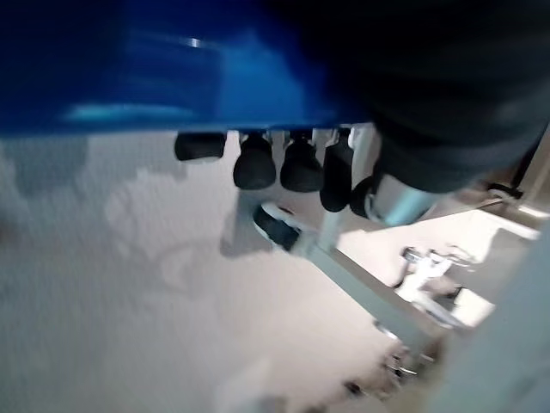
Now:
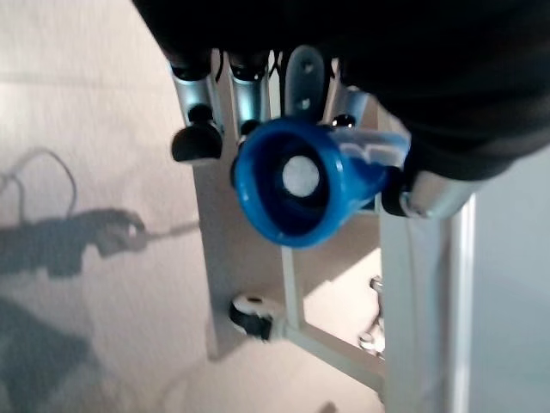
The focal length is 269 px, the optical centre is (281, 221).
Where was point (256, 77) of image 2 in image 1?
on the gripper
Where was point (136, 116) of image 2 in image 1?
out of view
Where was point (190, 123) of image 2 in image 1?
on the gripper
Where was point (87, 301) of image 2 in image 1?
hidden
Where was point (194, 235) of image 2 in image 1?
hidden
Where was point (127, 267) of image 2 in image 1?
hidden
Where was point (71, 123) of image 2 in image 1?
out of view
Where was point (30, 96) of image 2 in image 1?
out of view
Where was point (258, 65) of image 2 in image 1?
on the gripper
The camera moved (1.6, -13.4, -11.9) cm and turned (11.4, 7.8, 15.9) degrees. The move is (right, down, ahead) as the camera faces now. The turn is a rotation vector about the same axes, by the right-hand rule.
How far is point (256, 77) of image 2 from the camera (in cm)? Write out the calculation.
In image 1: it moves with the camera, so can't triangulate
Estimated depth ≈ 10.9 cm
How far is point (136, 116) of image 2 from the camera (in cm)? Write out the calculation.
In image 1: out of view, so can't triangulate
Estimated depth ≈ 45.0 cm
